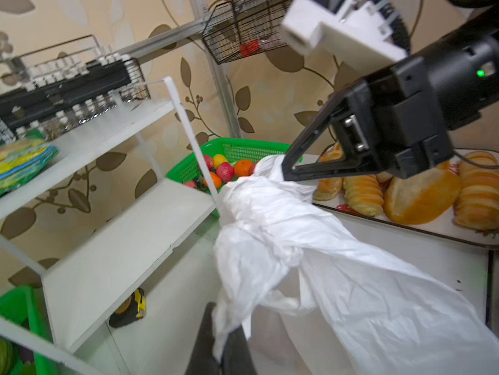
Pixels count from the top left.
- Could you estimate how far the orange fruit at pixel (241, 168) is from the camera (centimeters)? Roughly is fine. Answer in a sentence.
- From the lens, the orange fruit at pixel (241, 168) is about 65 centimeters away.
